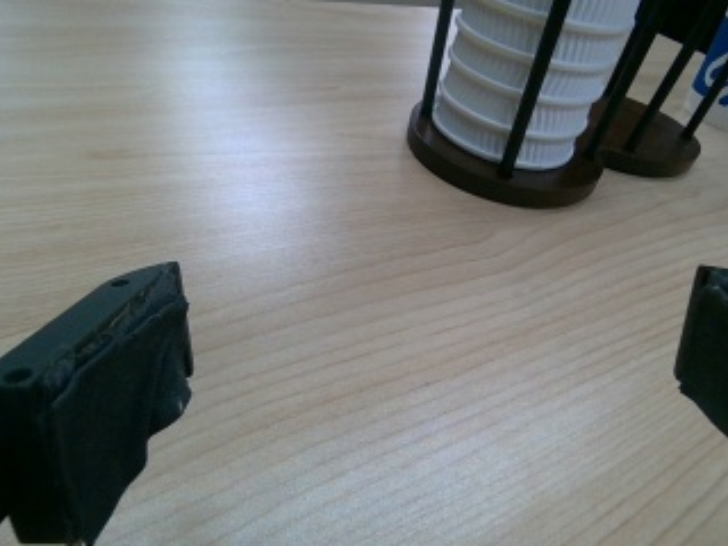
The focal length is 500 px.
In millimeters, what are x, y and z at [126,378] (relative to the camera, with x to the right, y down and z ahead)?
(-32, 14, 68)

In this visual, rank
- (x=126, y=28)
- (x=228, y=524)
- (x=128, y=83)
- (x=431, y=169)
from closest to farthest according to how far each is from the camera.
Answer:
1. (x=228, y=524)
2. (x=431, y=169)
3. (x=128, y=83)
4. (x=126, y=28)

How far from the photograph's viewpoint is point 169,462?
0.122 metres

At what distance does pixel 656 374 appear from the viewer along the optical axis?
6.61 inches

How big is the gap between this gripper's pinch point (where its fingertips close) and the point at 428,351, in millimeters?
52

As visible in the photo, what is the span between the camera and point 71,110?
9.46 inches

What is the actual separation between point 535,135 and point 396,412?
15.1 cm

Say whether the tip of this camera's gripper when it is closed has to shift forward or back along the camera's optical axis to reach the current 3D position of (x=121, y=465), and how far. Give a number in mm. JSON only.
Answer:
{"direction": "back", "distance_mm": 45}

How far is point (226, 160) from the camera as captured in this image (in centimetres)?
22.8

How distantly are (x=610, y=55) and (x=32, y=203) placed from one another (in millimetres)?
241

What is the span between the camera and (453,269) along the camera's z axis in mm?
194

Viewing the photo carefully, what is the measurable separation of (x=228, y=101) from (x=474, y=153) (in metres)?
0.136

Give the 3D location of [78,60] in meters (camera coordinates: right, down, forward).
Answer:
(-0.160, -0.119, 0.281)

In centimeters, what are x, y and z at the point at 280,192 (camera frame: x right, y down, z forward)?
(-3.6, -3.5, 21.5)

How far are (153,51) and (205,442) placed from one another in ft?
0.883

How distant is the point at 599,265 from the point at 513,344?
7.2 centimetres

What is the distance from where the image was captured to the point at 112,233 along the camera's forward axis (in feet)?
0.592

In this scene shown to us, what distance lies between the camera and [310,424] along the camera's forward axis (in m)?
0.135

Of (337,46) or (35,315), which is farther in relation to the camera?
(337,46)

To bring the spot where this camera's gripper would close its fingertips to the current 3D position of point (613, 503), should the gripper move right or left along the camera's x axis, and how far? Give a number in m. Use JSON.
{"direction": "right", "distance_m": 0.053}

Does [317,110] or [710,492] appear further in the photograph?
[317,110]

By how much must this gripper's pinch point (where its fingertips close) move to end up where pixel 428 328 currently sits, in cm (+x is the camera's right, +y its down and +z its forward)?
(0.8, 1.2, 5.6)

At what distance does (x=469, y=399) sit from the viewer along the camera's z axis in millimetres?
149

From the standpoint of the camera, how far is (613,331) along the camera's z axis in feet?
0.594

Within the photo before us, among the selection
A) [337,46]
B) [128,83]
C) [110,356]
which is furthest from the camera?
[337,46]

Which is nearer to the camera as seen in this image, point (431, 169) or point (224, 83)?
point (431, 169)

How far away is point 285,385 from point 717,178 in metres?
0.307
